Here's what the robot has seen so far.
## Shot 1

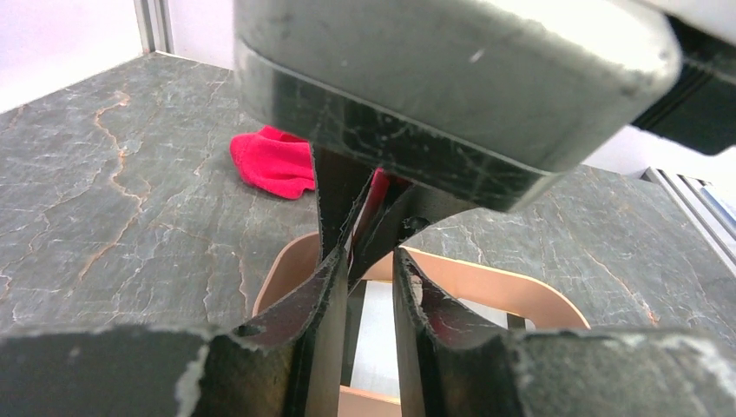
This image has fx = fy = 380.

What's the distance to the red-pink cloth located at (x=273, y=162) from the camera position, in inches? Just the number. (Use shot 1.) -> 12.6
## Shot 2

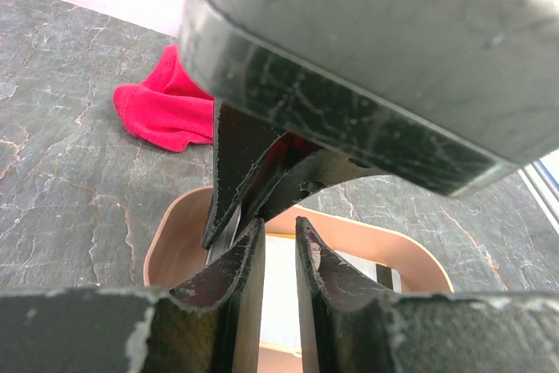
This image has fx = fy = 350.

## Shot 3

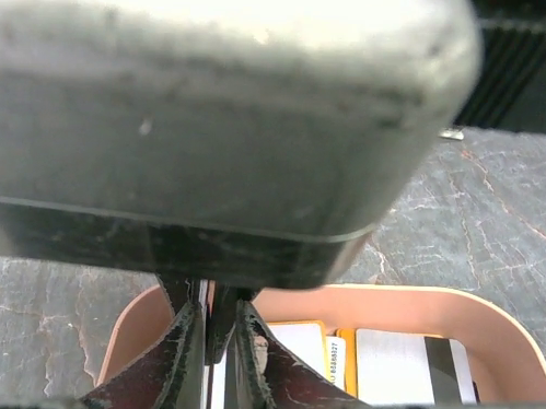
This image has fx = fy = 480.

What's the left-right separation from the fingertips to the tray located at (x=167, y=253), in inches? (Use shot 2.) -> left by 2.7
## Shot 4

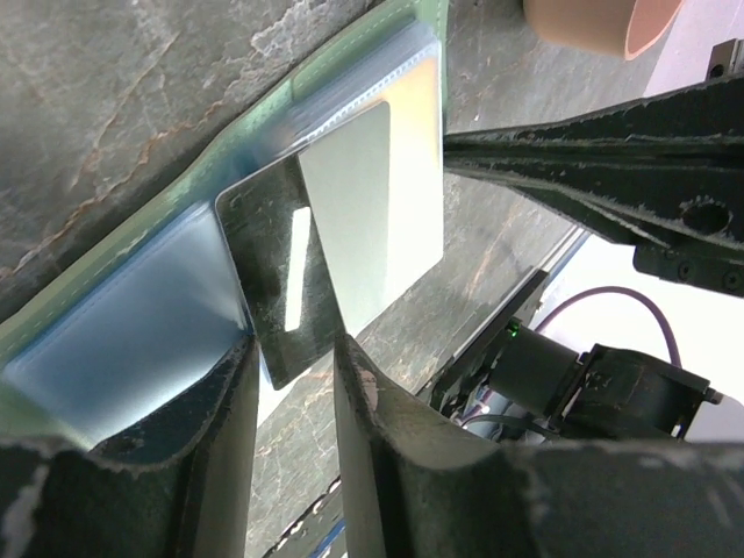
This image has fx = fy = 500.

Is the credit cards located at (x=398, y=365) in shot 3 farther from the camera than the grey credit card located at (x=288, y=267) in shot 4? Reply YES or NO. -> YES.
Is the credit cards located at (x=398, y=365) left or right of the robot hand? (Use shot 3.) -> right
